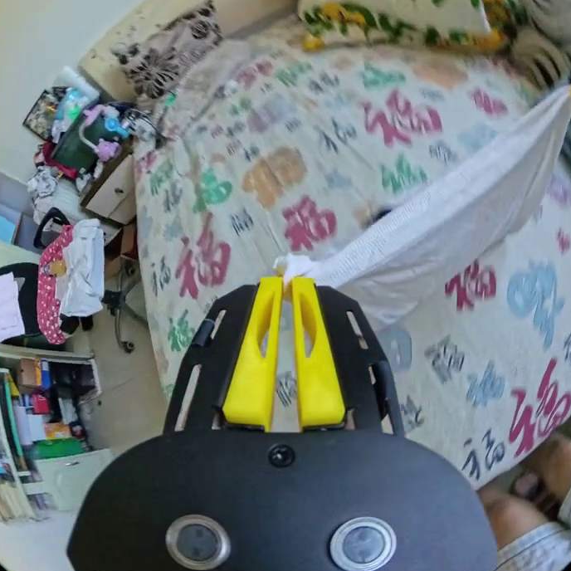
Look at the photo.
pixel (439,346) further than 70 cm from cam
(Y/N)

N

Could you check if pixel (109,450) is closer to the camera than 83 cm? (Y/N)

N

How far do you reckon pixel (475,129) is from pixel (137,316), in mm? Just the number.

1675

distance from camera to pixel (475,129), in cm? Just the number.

38.3

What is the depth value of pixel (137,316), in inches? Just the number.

47.4

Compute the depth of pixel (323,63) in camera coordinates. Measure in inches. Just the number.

23.7

